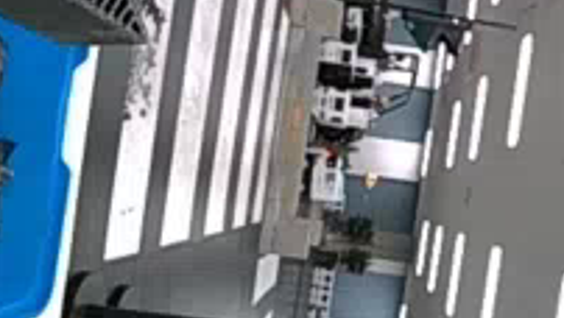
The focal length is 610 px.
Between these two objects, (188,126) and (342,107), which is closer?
(188,126)

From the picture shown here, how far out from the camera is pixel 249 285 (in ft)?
21.740

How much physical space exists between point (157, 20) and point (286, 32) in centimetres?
382.2

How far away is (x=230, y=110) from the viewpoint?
4617mm

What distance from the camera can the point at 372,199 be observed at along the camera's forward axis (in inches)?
495.12

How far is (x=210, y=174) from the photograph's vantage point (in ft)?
14.093

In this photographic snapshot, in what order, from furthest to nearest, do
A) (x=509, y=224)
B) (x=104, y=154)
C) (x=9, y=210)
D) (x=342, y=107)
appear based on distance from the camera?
(x=342, y=107)
(x=509, y=224)
(x=104, y=154)
(x=9, y=210)

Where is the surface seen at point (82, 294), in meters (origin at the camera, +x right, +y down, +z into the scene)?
(-0.790, 0.548, 2.502)

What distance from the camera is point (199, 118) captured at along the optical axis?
12.703 ft

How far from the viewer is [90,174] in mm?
2496

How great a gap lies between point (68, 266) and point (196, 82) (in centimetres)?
158.0

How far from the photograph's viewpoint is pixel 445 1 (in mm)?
11811

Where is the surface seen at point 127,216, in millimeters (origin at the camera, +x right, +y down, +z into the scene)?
(-709, 273, 2914)

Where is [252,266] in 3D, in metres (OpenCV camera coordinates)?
(-0.307, 1.199, 6.725)

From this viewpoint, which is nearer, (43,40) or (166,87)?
(43,40)

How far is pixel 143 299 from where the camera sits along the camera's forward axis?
328.7cm

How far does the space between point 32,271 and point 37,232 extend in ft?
0.098

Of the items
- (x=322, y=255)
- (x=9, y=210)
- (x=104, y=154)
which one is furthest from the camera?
(x=322, y=255)

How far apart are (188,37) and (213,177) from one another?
1.209 metres

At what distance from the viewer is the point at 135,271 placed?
311.3 centimetres

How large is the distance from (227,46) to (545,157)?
3.116m

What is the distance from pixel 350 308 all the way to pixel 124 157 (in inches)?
407.43

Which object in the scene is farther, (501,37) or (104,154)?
(501,37)
